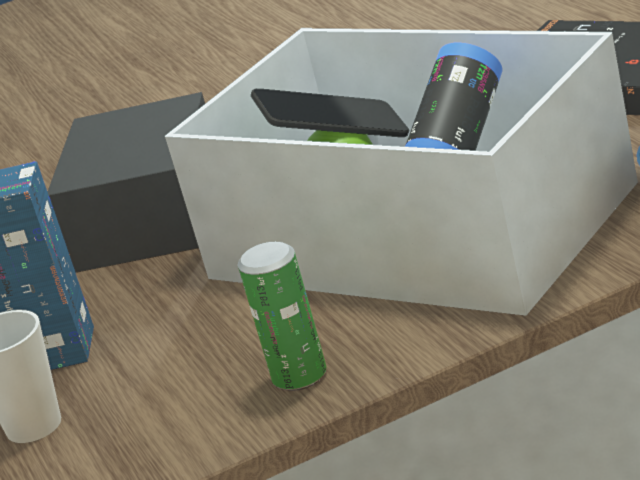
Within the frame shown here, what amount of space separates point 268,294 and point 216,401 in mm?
133

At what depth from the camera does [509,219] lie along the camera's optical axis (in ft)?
5.321

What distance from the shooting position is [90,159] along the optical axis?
1.980 meters

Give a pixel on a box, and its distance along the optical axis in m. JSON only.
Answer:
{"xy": [40, 267], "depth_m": 1.732}

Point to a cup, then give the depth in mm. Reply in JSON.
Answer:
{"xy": [25, 379], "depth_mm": 1639}

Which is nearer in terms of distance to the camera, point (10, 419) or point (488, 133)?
point (10, 419)

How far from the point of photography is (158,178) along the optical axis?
1.908 metres

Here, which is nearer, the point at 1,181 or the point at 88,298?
the point at 1,181

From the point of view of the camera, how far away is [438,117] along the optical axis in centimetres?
172.9

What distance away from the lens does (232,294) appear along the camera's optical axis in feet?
6.024

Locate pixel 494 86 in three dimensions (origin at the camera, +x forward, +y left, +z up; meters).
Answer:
(1.768, -0.174, 0.153)

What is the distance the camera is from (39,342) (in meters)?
1.645

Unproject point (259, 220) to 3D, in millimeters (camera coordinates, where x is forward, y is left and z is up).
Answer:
(1791, 61, 20)

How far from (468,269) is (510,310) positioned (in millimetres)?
55

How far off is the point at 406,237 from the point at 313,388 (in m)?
0.174

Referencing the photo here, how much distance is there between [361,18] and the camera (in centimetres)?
245.0

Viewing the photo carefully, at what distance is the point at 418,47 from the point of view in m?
1.898

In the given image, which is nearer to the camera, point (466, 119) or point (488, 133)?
point (466, 119)

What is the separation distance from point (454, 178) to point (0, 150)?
89.9 cm
